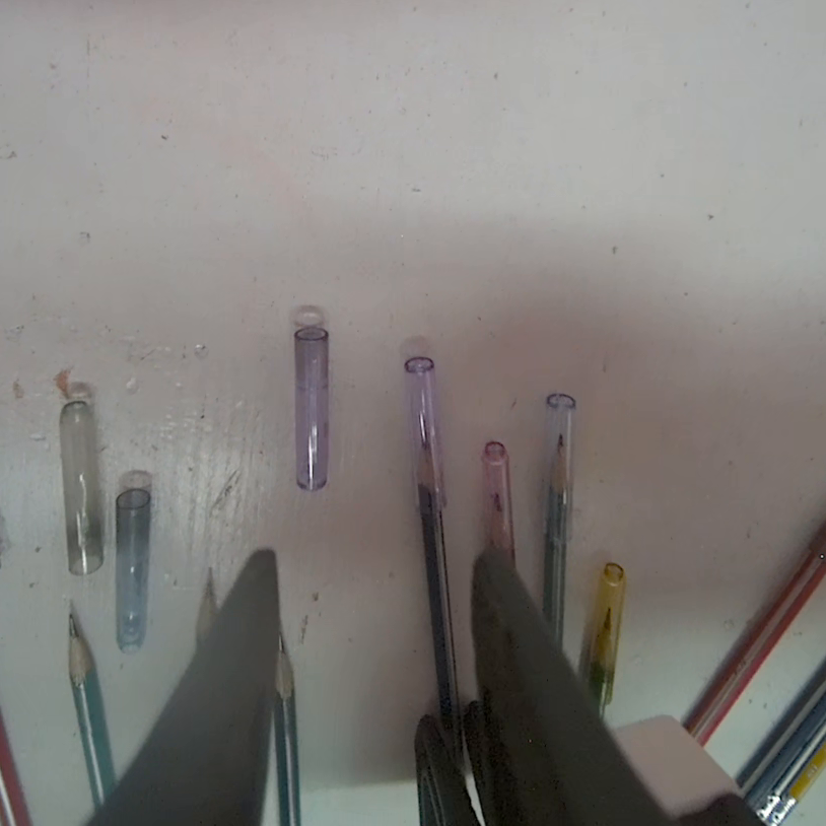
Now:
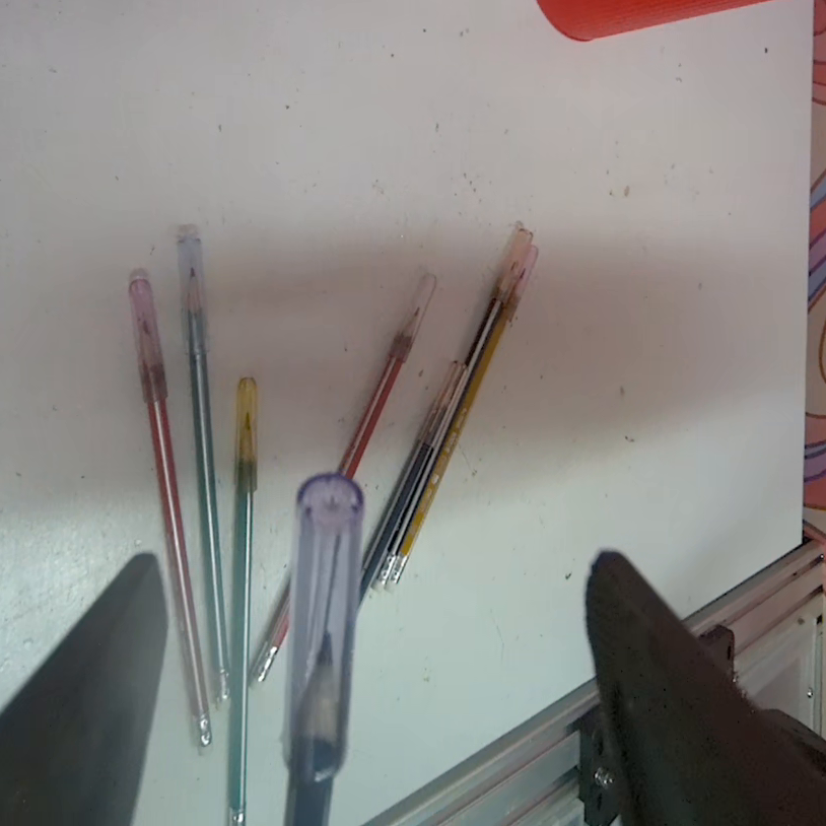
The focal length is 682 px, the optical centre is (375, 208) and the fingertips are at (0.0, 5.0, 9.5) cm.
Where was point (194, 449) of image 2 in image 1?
[540, 639]
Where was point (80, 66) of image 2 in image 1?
[449, 181]
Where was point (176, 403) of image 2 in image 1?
[524, 589]
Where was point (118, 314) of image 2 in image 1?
[468, 480]
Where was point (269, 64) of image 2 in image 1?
[694, 158]
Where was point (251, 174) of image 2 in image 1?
[649, 309]
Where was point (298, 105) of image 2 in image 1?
[728, 212]
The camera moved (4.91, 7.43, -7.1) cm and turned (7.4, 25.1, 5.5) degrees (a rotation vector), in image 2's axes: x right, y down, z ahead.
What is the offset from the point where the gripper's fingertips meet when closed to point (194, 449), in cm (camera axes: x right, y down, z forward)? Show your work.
Match in image 1: (540, 639)
Lens distortion: small
Without the rotation = (540, 639) rotated by (-7.4, -25.1, -5.5) degrees = (286, 757)
Shift in y = 757 - 449 = 308 px
Pixels from centre = 757 - 208 = 549 px
Depth = (focal length * move down - pixels from centre * move ahead) / shift = (682 * 7.43 - 549 * (-7.1)) / 308 = (5067.26 - (-3897.9)) / 308 = 8965.16 / 308 = 29.1 cm
Right of the camera: about -7.7 cm
Down from the camera: about 9.6 cm
Offset = (right, down, depth) - fingertips = (-7.7, 9.6, 29.1) - (0.0, 5.0, 9.5) = (-7.7, 4.6, 19.6) cm
Between the fingers? no
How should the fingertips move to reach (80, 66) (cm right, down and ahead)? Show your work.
Match in image 1: (449, 181)
Lens distortion: small
Without the rotation = (449, 181) rotated by (-7.4, -25.1, -5.5) degrees = (143, 279)
Shift in y = 279 - 66 = 213 px
Pixels from centre = 279 - 208 = 71 px
Depth = (focal length * move down - pixels from centre * move ahead) / shift = (682 * 7.43 - 71 * (-7.1)) / 213 = (5067.26 - (-504.1)) / 213 = 5571.36 / 213 = 26.2 cm
Right of the camera: about -11.3 cm
Down from the camera: about -5.1 cm
Offset = (right, down, depth) - fingertips = (-11.3, -5.1, 26.2) - (0.0, 5.0, 9.5) = (-11.3, -10.1, 16.7) cm
Between the fingers? no
